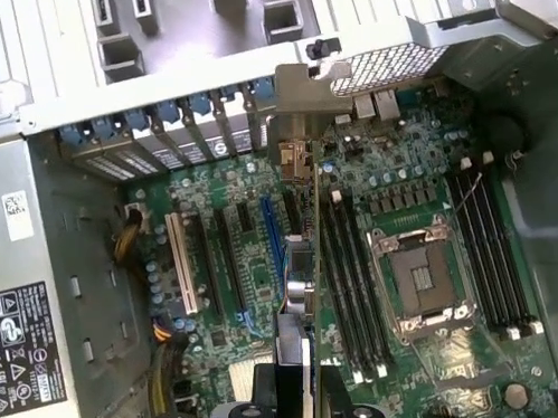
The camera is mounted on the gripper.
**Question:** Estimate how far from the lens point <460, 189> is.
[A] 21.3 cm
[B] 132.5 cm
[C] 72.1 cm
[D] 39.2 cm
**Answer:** D

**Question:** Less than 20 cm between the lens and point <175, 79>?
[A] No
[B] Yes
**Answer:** A

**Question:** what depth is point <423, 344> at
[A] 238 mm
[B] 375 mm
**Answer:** B

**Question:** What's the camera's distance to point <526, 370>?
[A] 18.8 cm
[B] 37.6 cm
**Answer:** B

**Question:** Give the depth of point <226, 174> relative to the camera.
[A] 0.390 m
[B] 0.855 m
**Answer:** A

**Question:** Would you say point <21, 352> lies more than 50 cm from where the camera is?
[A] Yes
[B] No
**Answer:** B

